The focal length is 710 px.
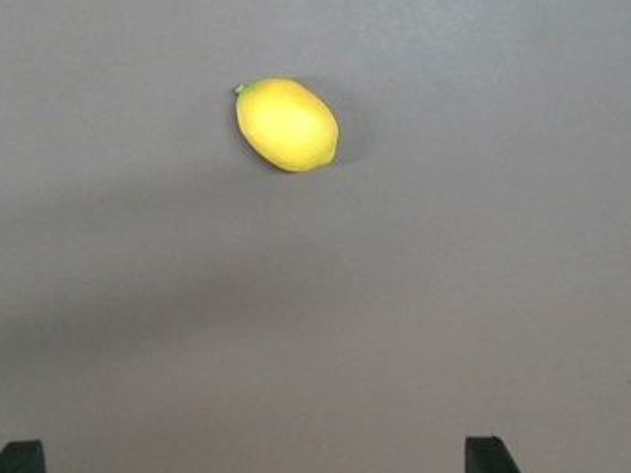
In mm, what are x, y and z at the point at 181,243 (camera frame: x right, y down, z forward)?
(-115, 6, 610)

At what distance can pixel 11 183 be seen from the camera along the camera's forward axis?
1.962 ft

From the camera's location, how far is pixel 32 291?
0.62 metres

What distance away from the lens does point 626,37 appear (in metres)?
0.57

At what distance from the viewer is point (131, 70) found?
0.58 m

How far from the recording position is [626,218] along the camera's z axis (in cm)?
60.6

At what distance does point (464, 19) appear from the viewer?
57.0 centimetres

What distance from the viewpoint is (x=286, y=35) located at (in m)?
0.57

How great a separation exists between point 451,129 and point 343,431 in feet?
0.93

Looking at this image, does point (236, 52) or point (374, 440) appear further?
point (374, 440)

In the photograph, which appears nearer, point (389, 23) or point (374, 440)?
point (389, 23)

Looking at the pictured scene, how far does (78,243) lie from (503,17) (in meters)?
0.40

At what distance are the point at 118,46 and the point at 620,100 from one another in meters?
0.42

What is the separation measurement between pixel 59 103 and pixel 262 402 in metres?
0.31

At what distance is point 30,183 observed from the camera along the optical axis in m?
0.60

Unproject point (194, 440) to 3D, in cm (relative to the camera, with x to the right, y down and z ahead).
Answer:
(-10.9, 18.2, 64.8)

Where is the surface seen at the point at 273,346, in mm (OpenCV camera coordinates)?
(-37, 95, 629)

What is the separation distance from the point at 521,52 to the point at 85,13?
35.8cm

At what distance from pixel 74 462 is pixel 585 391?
0.46 meters

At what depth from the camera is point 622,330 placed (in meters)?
0.63

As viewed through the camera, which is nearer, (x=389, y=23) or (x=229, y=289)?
(x=389, y=23)

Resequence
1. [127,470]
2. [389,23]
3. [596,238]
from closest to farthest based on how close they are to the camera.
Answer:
[389,23], [596,238], [127,470]

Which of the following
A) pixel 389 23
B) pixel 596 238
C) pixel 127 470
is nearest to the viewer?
pixel 389 23
